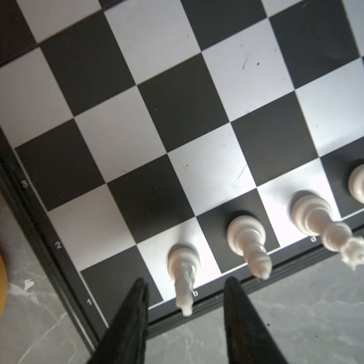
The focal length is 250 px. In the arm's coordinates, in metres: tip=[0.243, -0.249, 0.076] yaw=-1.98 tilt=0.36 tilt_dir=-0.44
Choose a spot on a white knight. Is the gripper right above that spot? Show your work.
White knight: pixel (183, 266)
Going straight down, the gripper lands at: (183, 240)
Offset right in the image ~ 0.000 m
Offset up in the image ~ -0.007 m
Image right, in the arm's axes = (cos(yaw), sin(yaw)) = (cos(-1.98), sin(-1.98)) = (-0.398, -0.917)
Image up, in the arm's axes = (-sin(yaw), cos(yaw)) = (0.917, -0.398)
Move = offset right * image right + offset up * image up = 0.000 * (-0.398, -0.917) + (-0.007) * (0.917, -0.398) = (-0.006, 0.003) m
Goal = tip + move = (0.243, -0.249) + (-0.006, 0.003) = (0.237, -0.246) m
Length of the move = sqrt((-0.006)**2 + 0.003**2) = 0.007 m
Lined up (within 0.02 m)? 0.007 < 0.02, so yes
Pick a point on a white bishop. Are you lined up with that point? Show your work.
White bishop: pixel (247, 240)
Going straight down, the gripper lands at: (183, 240)
Offset right in the image ~ 0.031 m
Offset up in the image ~ 0.006 m
Image right, in the arm's axes = (cos(yaw), sin(yaw)) = (cos(-1.98), sin(-1.98)) = (-0.398, -0.917)
Image up, in the arm's axes = (-sin(yaw), cos(yaw)) = (0.917, -0.398)
Move = offset right * image right + offset up * image up = 0.031 * (-0.398, -0.917) + 0.006 * (0.917, -0.398) = (-0.007, -0.031) m
Goal = tip + move = (0.243, -0.249) + (-0.007, -0.031) = (0.236, -0.280) m
Length of the move = sqrt((-0.007)**2 + (-0.031)**2) = 0.032 m
Lined up (within 0.02 m)? 0.032 >= 0.02, so no
